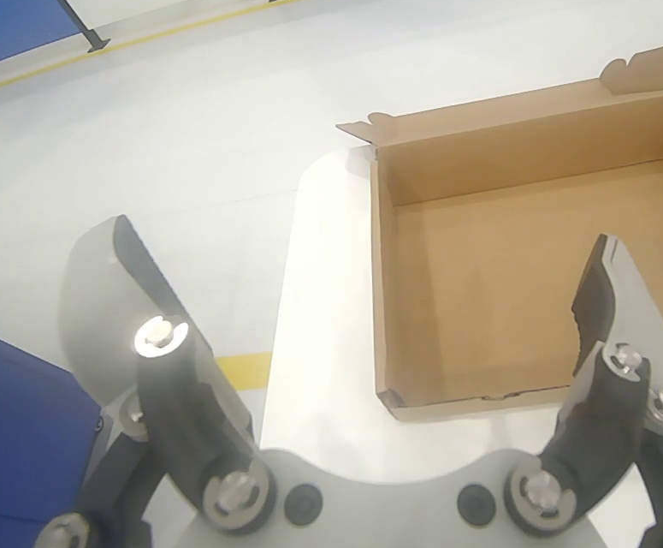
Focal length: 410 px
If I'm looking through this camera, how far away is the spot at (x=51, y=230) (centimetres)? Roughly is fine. approximately 195 centimetres
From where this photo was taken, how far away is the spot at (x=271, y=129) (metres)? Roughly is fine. approximately 1.87 metres
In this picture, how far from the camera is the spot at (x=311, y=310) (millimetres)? approximately 387 millimetres
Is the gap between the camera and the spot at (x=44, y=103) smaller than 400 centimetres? yes
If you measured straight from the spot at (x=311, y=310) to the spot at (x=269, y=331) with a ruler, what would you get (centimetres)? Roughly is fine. approximately 95 centimetres
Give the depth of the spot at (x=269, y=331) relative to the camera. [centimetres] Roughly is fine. approximately 131 centimetres
